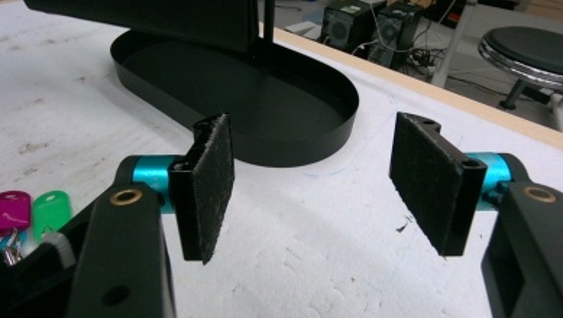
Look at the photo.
[request] Where along the depth axis is pixel (562, 9), counting from the camera?
[reply] 135.0 cm.
[request] Is pixel (83, 161) less than 50 cm out from the lens? Reply YES or NO.
[reply] YES.
[request] Which is closer to the camera if you compare pixel (365, 51) and pixel (462, 299)?
[reply] Pixel (462, 299).
